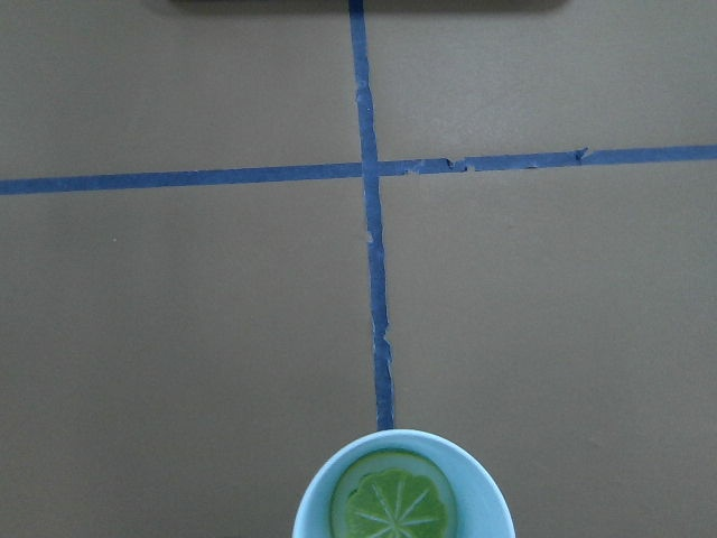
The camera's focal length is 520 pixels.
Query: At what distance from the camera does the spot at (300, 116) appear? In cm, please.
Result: 32.5cm
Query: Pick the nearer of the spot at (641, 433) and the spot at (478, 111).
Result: The spot at (641, 433)
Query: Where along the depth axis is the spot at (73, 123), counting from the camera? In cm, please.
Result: 32.3cm
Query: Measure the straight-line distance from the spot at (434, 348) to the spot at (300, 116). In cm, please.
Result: 16.5cm
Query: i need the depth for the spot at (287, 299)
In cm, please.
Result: 29.0cm
